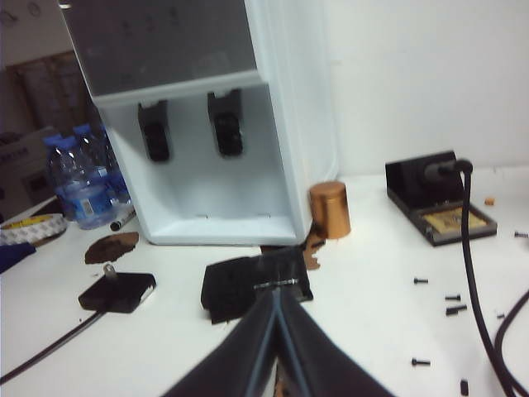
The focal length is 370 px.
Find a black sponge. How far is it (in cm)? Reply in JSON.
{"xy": [249, 284], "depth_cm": 37.0}
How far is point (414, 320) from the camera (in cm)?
32.2
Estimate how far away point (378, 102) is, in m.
0.591
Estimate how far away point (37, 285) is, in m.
0.509
